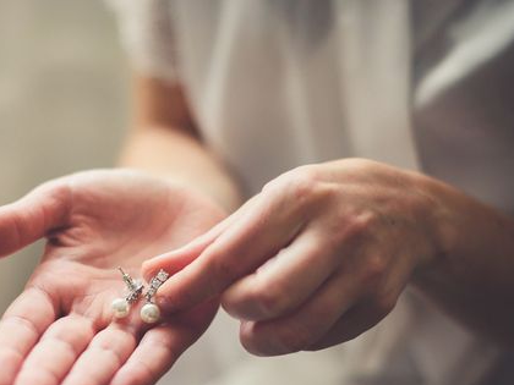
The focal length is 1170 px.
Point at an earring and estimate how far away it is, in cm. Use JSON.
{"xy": [149, 293], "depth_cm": 47.0}
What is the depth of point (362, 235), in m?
0.44
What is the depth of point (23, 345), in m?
0.45
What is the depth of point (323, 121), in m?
0.57
